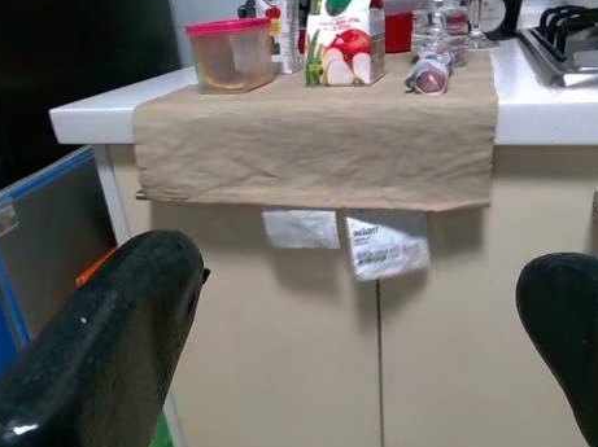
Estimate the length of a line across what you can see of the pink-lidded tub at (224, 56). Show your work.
Actual size: about 8.2 cm
Endpoints: (195, 61), (272, 50)
Size in the image = sqrt((272 - 195)^2 + (61 - 50)^2) = 78 px
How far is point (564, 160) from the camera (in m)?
0.429
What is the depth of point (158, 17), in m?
0.906
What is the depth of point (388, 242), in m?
0.481
